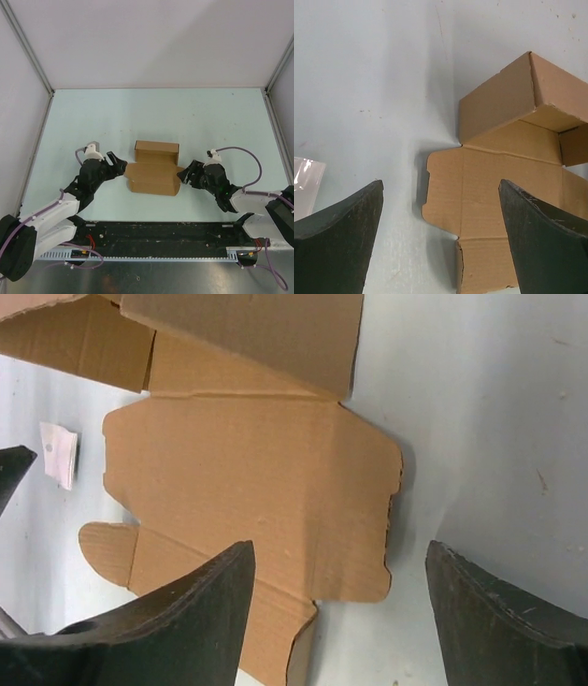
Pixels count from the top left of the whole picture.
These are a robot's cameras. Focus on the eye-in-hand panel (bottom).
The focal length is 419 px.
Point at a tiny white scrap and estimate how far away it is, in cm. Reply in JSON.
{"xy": [58, 453], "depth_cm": 40.5}
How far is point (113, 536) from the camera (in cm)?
30.3
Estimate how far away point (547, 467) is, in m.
0.130
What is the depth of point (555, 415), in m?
0.128
